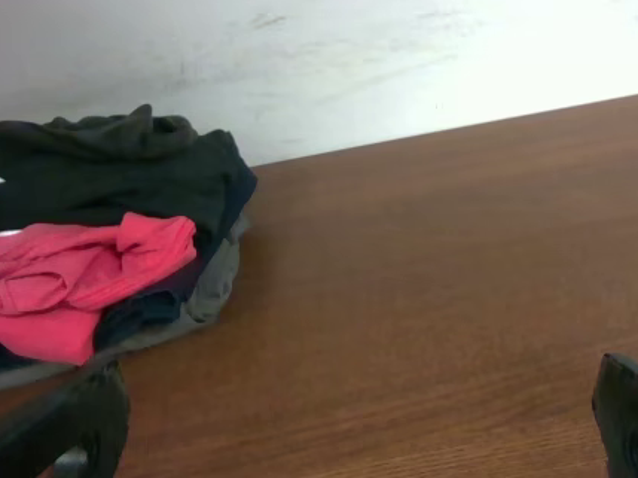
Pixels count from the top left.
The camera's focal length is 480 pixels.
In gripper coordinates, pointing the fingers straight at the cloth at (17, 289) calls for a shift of 0.215 m to the left and 0.102 m down.
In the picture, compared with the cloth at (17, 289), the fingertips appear lower.
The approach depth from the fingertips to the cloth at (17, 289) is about 0.174 m.
